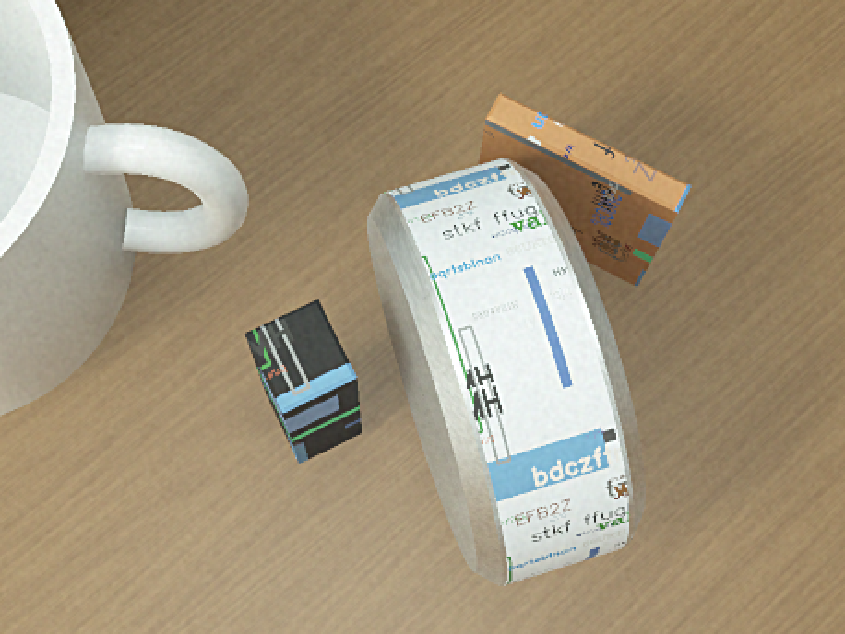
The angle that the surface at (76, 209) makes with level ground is 89°.
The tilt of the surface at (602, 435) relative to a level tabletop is 37°.
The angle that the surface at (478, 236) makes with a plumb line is 66°.
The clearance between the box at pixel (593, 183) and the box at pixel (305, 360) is 5 centimetres.
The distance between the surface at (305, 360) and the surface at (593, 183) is 7 centimetres.
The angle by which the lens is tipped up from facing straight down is 15°.
